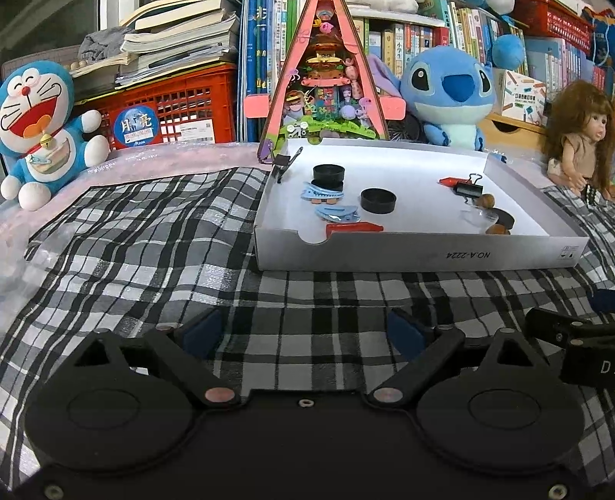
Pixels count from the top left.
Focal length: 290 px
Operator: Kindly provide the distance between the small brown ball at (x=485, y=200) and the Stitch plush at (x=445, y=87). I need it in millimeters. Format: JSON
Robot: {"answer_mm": 163}
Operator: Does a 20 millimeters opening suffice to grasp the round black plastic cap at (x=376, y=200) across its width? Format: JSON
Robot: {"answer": false}
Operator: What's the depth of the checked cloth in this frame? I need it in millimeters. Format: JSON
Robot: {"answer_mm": 204}
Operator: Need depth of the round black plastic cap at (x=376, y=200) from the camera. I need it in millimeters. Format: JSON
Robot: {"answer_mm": 250}
